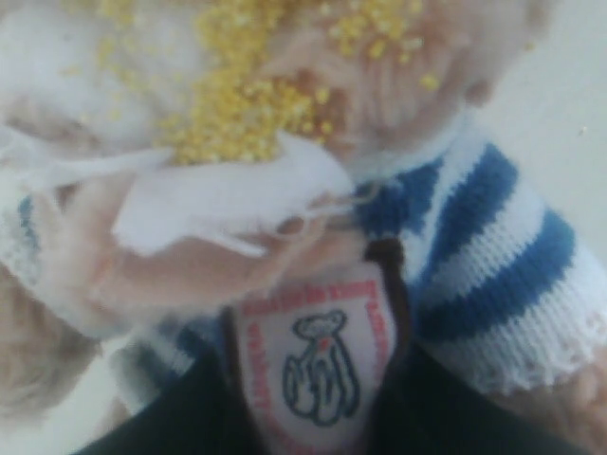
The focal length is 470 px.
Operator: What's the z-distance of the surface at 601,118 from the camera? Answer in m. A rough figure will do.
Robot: 0.20 m
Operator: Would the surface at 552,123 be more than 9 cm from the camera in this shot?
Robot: yep
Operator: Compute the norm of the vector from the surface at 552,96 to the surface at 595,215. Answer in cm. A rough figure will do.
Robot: 6 cm
